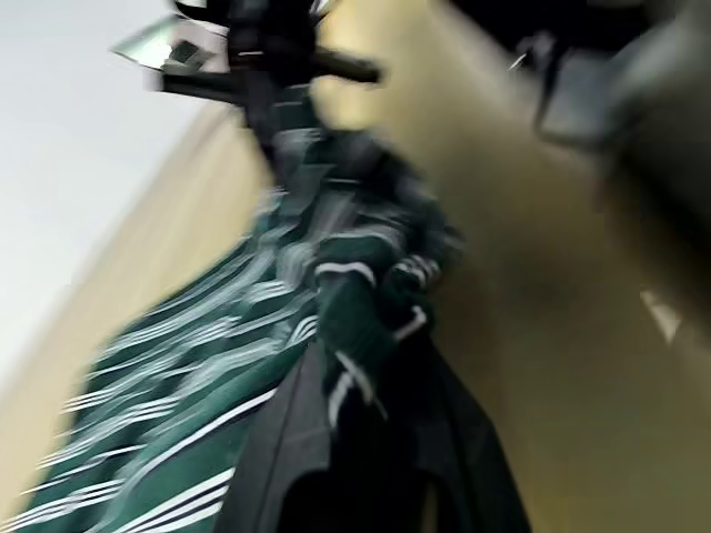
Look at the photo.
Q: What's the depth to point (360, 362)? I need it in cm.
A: 6.9 cm
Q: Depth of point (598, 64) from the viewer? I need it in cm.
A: 17.2 cm
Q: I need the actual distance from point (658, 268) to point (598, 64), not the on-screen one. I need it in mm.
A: 121 mm
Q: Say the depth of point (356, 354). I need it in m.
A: 0.070 m
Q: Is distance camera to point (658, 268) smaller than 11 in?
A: Yes
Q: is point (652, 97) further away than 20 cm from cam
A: No
